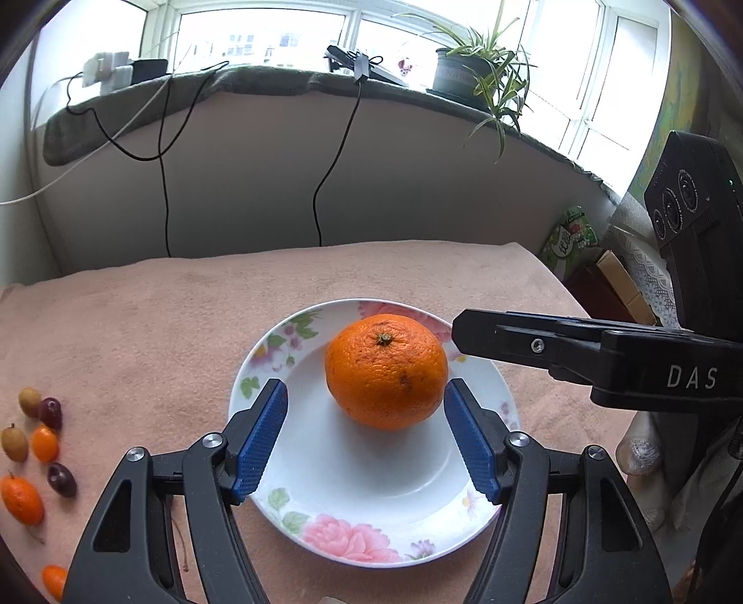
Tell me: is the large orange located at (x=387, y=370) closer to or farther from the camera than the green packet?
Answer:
closer
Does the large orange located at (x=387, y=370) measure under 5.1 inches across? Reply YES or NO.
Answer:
YES
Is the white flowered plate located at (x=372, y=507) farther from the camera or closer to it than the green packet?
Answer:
closer
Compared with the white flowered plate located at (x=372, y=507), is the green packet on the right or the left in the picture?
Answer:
right
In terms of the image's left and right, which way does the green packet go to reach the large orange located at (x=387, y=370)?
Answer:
left
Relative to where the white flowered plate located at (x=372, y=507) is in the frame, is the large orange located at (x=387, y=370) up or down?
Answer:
up
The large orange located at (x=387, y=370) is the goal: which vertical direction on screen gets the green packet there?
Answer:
down
